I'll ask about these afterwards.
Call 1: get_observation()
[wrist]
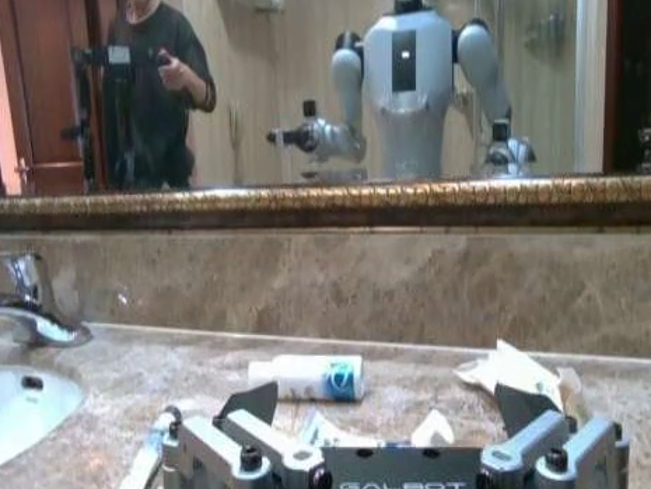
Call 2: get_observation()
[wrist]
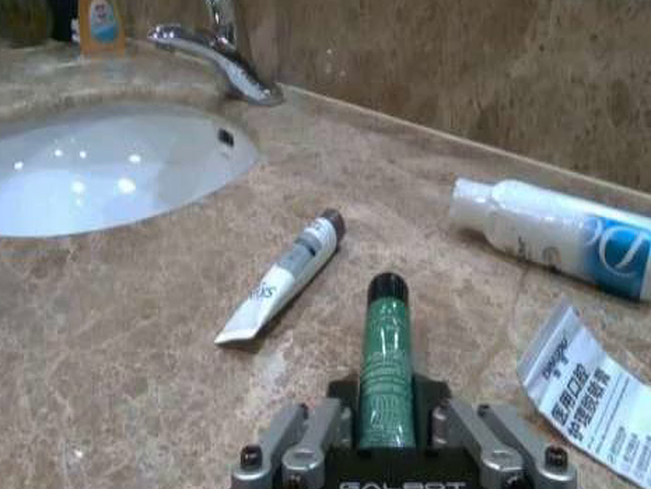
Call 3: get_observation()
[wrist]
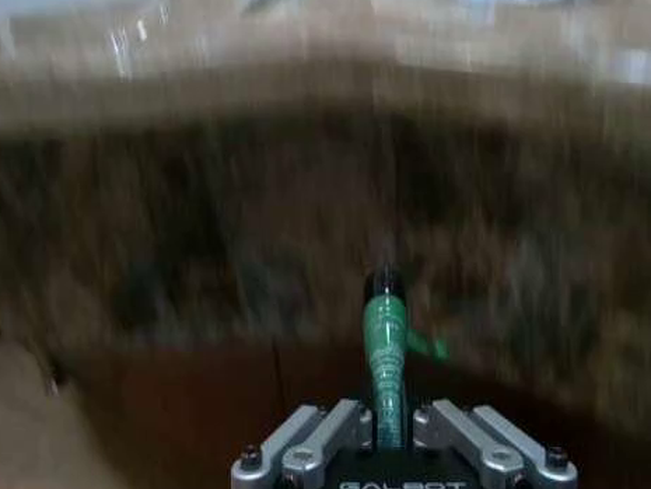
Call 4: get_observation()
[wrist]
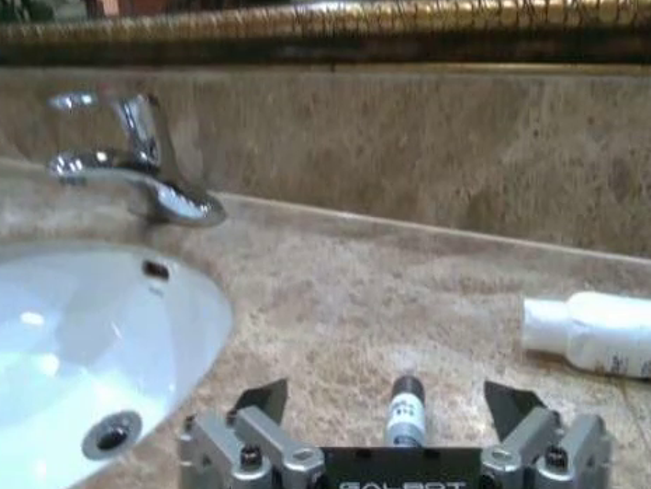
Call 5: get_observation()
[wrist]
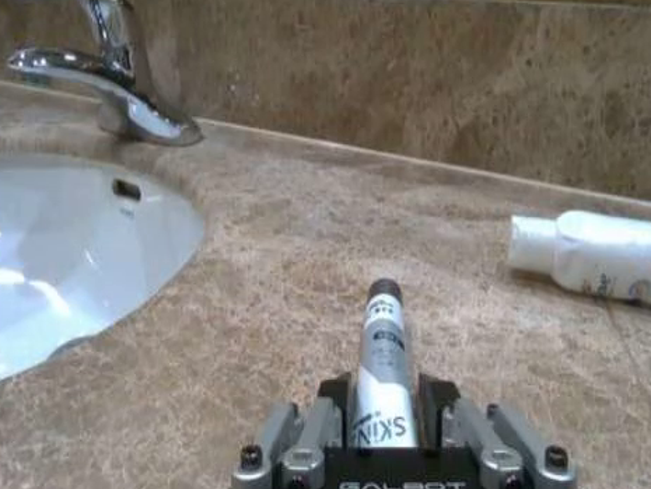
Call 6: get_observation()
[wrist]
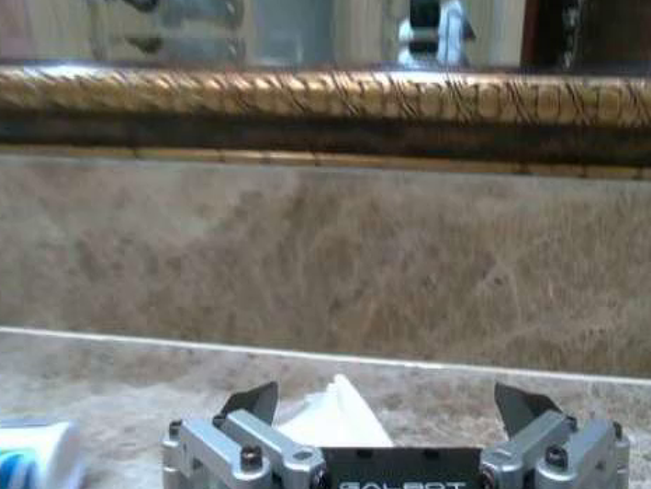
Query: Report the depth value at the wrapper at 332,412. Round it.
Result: about 30 cm
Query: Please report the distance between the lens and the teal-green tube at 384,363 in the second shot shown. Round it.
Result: about 21 cm
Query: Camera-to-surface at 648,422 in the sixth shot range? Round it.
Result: about 30 cm
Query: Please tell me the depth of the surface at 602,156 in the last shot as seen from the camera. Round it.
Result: about 30 cm
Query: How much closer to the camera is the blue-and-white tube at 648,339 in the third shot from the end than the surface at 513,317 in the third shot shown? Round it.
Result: 7 cm
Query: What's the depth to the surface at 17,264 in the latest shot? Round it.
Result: about 42 cm
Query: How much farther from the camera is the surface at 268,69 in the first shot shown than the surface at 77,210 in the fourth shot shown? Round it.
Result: 237 cm
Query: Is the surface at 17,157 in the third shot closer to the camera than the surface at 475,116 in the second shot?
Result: yes
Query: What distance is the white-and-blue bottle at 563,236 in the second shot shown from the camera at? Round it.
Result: about 28 cm
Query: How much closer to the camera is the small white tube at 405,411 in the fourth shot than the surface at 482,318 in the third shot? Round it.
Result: 9 cm
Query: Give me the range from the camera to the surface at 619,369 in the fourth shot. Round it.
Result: about 28 cm
